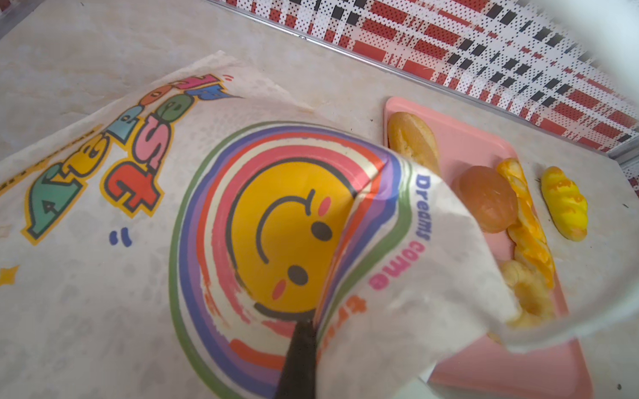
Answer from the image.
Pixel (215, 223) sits 5.4 inches from the camera.
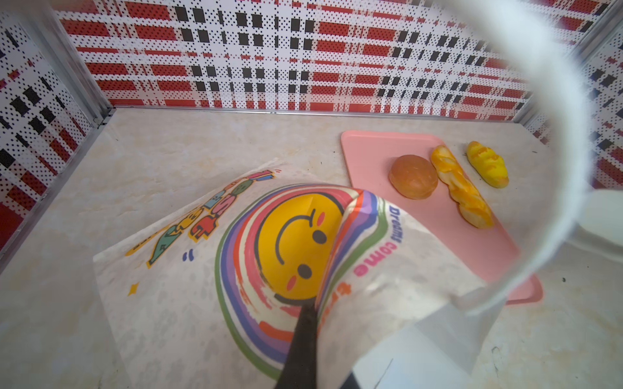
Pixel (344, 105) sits 24.9 inches from the camera.
